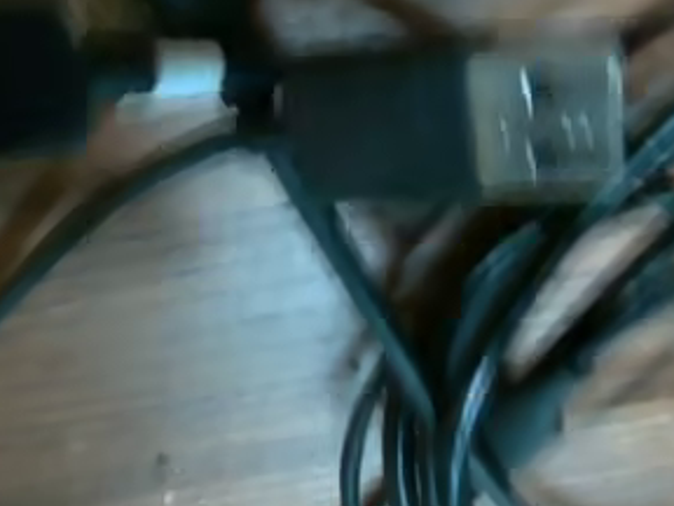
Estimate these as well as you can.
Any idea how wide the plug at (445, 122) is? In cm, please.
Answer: 1.3 centimeters.
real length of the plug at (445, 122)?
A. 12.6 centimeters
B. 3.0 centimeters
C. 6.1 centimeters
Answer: B
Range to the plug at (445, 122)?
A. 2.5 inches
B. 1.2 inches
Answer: A
